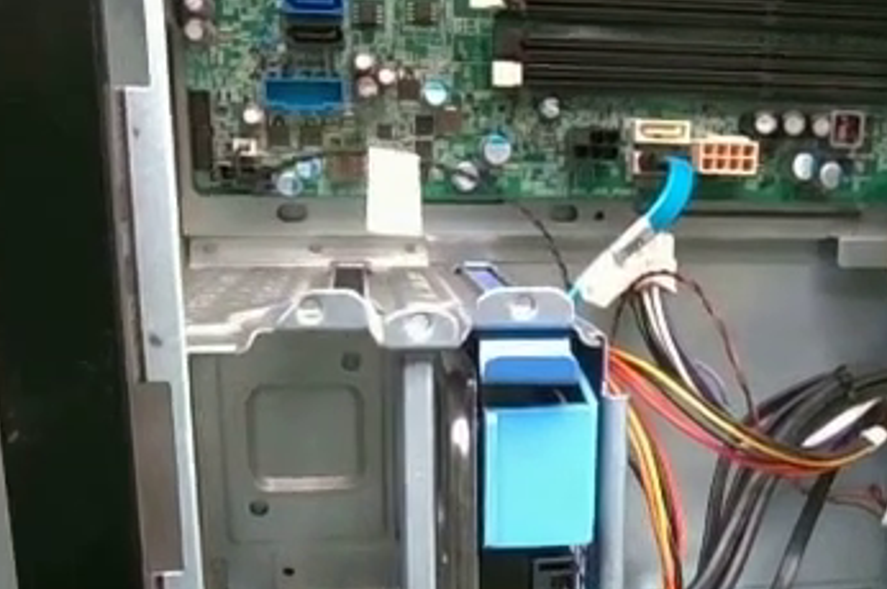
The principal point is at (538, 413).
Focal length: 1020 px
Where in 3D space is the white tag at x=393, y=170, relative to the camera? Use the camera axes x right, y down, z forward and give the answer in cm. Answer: (-3.6, -6.1, 25.4)
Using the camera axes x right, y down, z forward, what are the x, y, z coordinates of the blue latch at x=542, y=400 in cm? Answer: (0.1, -0.2, 18.3)
